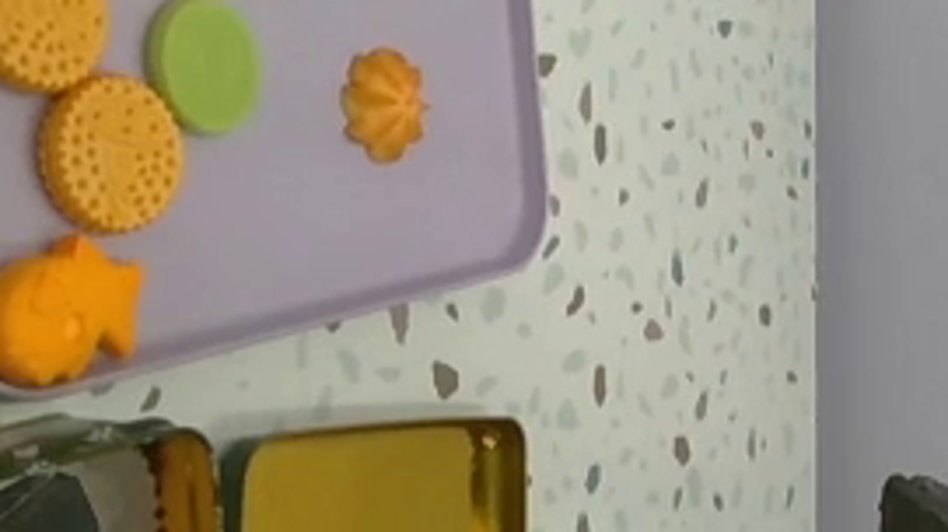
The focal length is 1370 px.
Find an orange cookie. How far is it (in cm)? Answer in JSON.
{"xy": [106, 134], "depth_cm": 40.2}
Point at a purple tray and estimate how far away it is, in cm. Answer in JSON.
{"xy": [288, 232], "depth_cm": 48.3}
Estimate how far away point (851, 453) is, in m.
0.947
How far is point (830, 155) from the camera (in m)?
0.960
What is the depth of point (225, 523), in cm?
46.1
